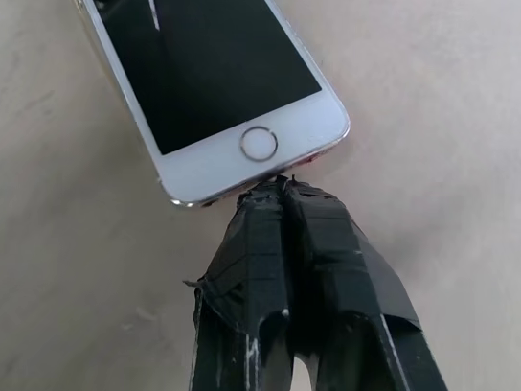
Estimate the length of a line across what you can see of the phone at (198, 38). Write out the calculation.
Physical size ≈ 5.5 cm
Edges: (114, 79), (273, 2)
Size in pixels = √((273 - 114)² + (79 - 2)²) = 177 px
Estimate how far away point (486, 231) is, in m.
0.11
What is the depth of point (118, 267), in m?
0.10
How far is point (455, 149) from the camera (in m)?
0.12
